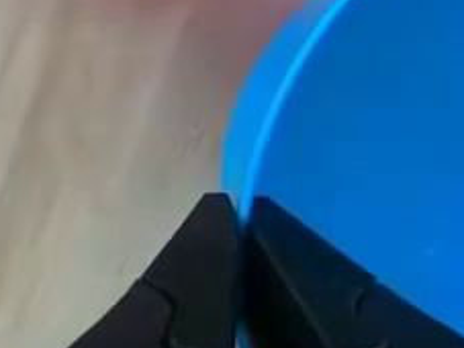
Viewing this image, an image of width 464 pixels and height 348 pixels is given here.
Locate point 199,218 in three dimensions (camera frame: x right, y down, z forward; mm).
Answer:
(-5, 6, 97)

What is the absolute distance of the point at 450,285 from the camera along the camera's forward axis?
0.547 feet

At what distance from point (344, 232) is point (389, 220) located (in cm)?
1.3

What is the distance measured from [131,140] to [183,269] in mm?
99

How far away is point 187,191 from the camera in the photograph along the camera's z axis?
178 millimetres

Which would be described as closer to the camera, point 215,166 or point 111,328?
point 111,328

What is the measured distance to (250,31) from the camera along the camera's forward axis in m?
0.17

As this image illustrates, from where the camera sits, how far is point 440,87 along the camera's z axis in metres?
0.15

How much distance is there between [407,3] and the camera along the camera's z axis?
0.453ft

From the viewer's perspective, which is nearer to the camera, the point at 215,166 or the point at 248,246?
the point at 248,246

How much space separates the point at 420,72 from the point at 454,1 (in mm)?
17

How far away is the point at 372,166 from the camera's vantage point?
153 millimetres

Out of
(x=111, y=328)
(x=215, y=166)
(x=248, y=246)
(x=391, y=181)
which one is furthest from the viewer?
(x=215, y=166)

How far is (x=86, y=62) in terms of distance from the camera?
0.549ft

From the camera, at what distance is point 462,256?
16.6cm

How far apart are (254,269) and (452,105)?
0.277 ft

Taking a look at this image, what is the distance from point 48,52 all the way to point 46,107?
0.047 ft

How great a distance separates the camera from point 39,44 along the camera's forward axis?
0.17 m

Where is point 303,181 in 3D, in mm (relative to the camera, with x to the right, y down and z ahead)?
(15, 1, 144)

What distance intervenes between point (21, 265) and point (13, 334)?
0.78 inches

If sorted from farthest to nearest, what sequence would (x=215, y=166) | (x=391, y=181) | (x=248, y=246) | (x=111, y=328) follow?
(x=215, y=166)
(x=391, y=181)
(x=248, y=246)
(x=111, y=328)

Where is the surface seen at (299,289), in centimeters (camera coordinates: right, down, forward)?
(0.7, 1.3, 7.5)
